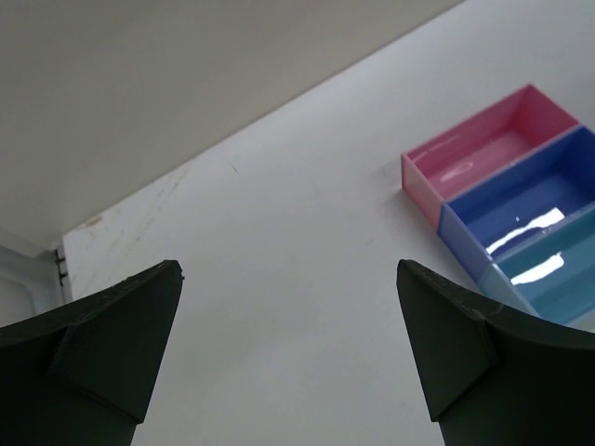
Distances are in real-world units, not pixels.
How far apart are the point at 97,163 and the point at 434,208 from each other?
0.449 m

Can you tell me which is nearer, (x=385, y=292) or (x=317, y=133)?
(x=385, y=292)

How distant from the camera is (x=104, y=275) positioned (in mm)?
520

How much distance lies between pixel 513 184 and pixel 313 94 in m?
0.318

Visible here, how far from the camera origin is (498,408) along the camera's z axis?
2.92 inches

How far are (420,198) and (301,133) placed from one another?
0.213 m

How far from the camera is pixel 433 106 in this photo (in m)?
0.506

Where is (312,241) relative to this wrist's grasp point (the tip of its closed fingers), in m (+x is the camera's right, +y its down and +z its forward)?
(0.022, 0.000, 0.314)

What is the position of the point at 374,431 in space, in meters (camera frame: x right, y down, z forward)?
(0.073, 0.202, 0.357)

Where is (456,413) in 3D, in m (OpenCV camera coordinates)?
(0.041, 0.049, 0.094)

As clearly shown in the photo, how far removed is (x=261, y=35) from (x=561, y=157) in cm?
38.9

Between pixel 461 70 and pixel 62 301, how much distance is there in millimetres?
679

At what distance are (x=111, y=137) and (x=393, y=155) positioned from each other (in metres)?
0.380

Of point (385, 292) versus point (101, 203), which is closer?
point (385, 292)

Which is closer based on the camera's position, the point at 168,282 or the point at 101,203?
the point at 168,282

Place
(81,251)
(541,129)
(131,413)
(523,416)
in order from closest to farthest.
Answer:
(523,416) → (131,413) → (541,129) → (81,251)

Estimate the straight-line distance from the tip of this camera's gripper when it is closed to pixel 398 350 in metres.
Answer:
0.282

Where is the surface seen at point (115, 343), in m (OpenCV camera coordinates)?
(-0.051, 0.032, 0.100)

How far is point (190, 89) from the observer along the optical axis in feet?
1.586

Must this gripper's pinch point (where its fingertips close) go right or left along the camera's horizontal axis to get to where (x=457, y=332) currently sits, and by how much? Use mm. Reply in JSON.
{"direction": "right", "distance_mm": 46}

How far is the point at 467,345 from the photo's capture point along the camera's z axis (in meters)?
0.088

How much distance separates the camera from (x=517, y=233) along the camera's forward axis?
40.1cm

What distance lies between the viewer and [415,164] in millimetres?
425

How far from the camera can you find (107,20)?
1.250 feet

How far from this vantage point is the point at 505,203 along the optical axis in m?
0.419

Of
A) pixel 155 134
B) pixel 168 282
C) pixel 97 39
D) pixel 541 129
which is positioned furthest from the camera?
pixel 155 134

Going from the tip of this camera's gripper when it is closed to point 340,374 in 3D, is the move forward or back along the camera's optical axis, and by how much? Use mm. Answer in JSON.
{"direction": "forward", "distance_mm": 238}
